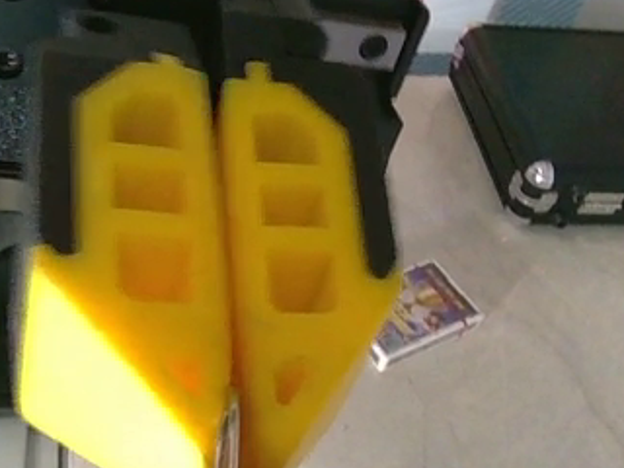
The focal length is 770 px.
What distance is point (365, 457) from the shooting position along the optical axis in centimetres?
49.1

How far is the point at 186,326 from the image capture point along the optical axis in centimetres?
9.7

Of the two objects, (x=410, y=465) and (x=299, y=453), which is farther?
(x=410, y=465)

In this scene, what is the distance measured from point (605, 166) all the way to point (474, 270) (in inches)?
5.05

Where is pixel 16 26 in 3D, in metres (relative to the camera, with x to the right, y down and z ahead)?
(-0.051, -0.036, 0.126)

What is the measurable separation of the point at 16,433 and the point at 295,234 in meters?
0.405

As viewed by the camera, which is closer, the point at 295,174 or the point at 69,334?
the point at 69,334

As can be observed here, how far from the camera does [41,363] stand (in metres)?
0.101

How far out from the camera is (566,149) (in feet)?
2.080

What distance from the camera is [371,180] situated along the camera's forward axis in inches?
4.81

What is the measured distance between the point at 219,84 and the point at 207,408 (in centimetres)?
5.8

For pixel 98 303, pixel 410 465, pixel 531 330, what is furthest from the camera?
pixel 531 330

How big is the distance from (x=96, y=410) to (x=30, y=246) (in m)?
0.024

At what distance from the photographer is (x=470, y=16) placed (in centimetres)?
82.0

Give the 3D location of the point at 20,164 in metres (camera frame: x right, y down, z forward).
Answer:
(-0.058, -0.014, 0.146)

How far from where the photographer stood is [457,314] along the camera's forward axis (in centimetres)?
56.1

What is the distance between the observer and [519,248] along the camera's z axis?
0.643 metres

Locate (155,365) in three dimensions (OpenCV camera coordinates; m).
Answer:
(-0.019, 0.016, 0.093)

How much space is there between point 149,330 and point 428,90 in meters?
0.707

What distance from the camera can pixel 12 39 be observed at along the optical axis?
0.127m

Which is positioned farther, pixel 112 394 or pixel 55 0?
pixel 55 0

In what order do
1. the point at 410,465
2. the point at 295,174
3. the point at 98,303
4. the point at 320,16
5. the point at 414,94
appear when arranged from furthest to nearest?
1. the point at 414,94
2. the point at 410,465
3. the point at 320,16
4. the point at 295,174
5. the point at 98,303
